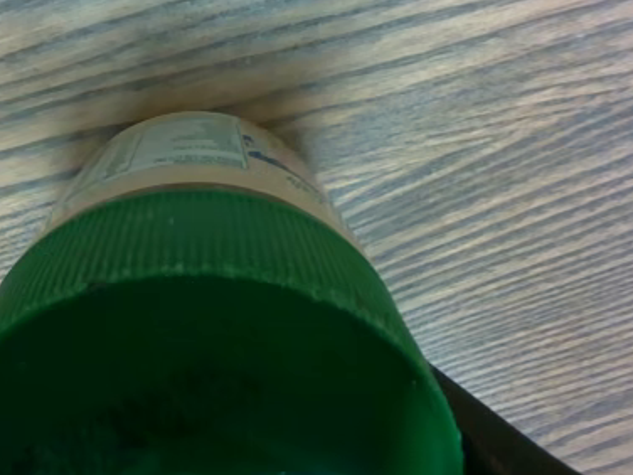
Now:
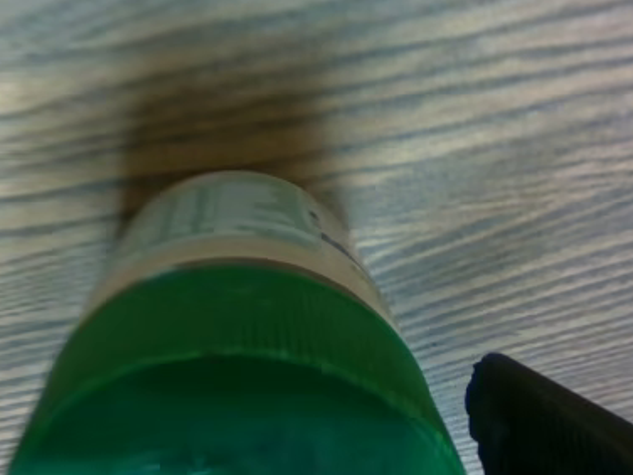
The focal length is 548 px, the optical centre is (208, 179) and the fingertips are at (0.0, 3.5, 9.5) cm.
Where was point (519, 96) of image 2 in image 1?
[476, 24]
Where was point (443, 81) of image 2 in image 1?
[400, 12]
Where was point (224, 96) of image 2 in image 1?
[180, 39]
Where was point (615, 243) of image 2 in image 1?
[580, 170]
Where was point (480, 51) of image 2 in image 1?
out of view
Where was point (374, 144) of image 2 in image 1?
[336, 81]
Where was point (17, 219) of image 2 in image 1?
out of view
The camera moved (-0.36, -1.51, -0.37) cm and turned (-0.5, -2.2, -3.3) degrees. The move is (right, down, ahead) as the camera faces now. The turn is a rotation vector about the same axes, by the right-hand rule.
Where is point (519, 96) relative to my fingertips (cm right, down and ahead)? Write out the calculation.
Same point in image 1: (476, 24)
Lens distortion: small
With the camera's turn undone = (476, 24) rotated by (0.5, 2.2, 3.3) degrees = (512, 32)
Parallax in y = 32 - 96 = -64 px
Pixels from centre = 32 - 179 = -147 px
Depth = (focal length × move down - pixels from centre × move ahead) / parallax = (548 × (-1.51) - (-147) × (-0.37)) / (-64) = (-827.48 - 54.39) / (-64) = -881.87 / (-64) = 13.8 cm
Right of the camera = (x - centre x) × depth / focal length = (519 - 208) × 13.8 / 548 = 7.8 cm
Down from the camera = (y - centre y) × depth / focal length = (96 - 179) × 13.8 / 548 = -2.1 cm
Offset = (right, down, depth) - fingertips = (7.8, -2.1, 13.8) - (0.0, 3.5, 9.5) = (7.8, -5.6, 4.3) cm
Between the fingers? no
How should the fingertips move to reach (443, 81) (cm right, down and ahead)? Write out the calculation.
Same point in image 1: (400, 12)
Lens distortion: small
With the camera's turn undone = (400, 12) rotated by (0.5, 2.2, 3.3) degrees = (434, 16)
Parallax in y = 16 - 81 = -65 px
Pixels from centre = 16 - 179 = -163 px
Depth = (focal length × move down - pixels from centre × move ahead) / parallax = (548 × (-1.51) - (-163) × (-0.37)) / (-65) = (-827.48 - 60.31) / (-65) = -887.79 / (-65) = 13.7 cm
Right of the camera = (x - centre x) × depth / focal length = (443 - 208) × 13.7 / 548 = 5.9 cm
Down from the camera = (y - centre y) × depth / focal length = (81 - 179) × 13.7 / 548 = -2.4 cm
Offset = (right, down, depth) - fingertips = (5.9, -2.4, 13.7) - (0.0, 3.5, 9.5) = (5.9, -5.9, 4.2) cm
Between the fingers? no
